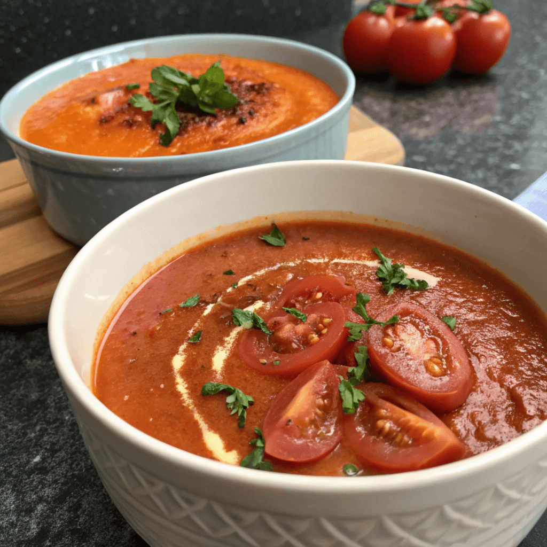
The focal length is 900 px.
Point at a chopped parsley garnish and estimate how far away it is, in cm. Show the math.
Pixel: (184, 93)
Endpoints: (133, 106), (228, 86)
Apparent span = √((228 − 133)² + (106 − 86)²) = 97 px
Physical span ≈ 3.9 cm
Distance from the camera = focal length × physical span / apparent span = 900 × 3.9 / 97 = 36.2 cm
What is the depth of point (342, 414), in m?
0.235
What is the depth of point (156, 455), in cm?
20.4
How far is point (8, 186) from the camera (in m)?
0.391
